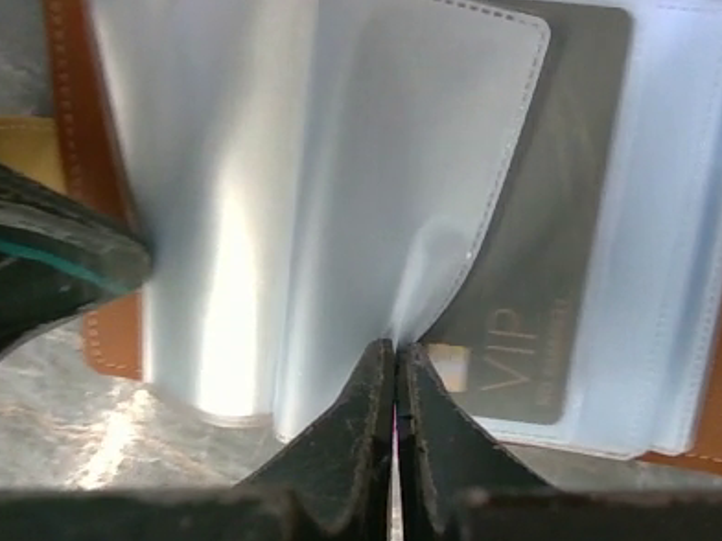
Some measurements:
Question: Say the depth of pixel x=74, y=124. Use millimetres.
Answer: Approx. 164 mm

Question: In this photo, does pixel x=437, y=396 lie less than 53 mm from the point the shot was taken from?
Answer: Nope

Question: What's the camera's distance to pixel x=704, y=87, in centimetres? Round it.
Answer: Approx. 13 cm

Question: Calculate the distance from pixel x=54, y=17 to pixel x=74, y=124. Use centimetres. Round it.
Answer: Approx. 2 cm

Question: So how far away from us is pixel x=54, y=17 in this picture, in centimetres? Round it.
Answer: Approx. 16 cm

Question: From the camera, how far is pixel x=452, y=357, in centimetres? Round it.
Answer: Approx. 15 cm

